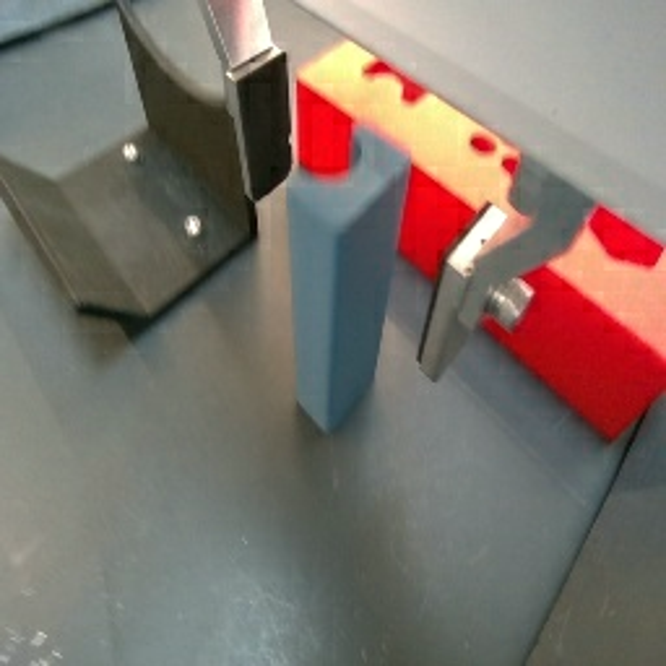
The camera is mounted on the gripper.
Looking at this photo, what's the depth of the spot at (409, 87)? 261 mm or so.
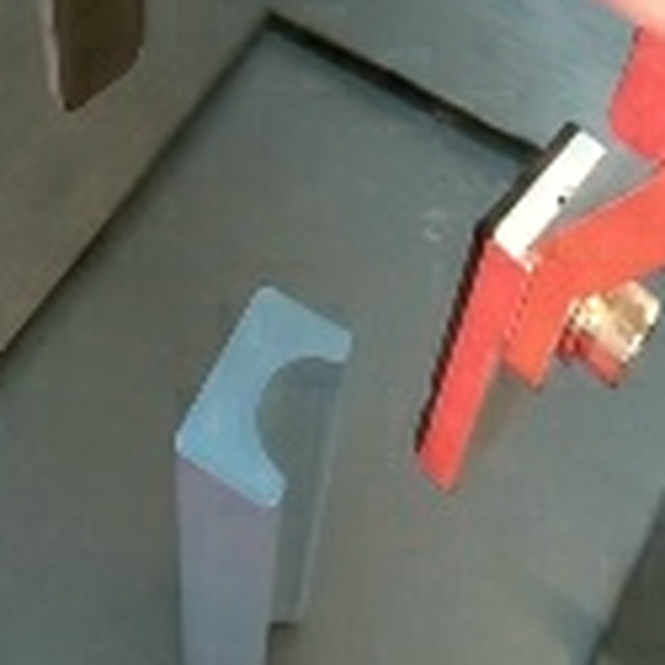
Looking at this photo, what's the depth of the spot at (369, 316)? 320 mm or so.
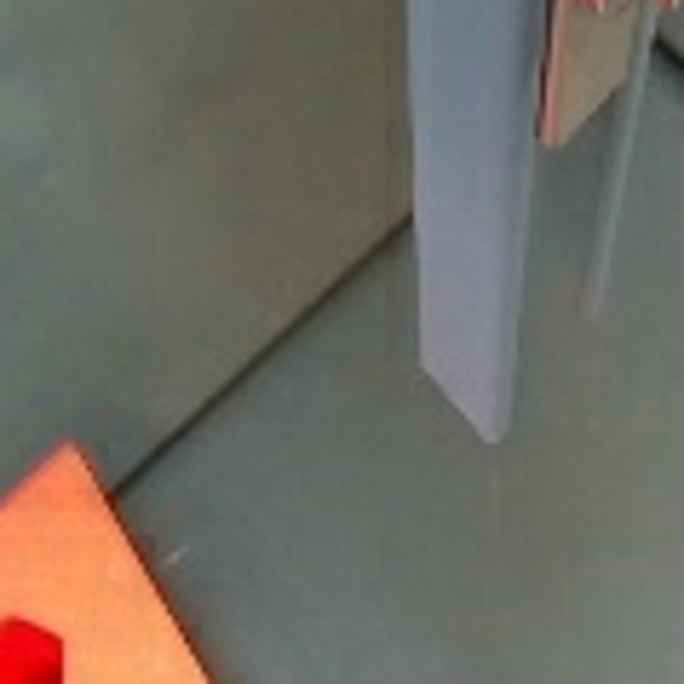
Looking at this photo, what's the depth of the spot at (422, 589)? 322 mm or so.
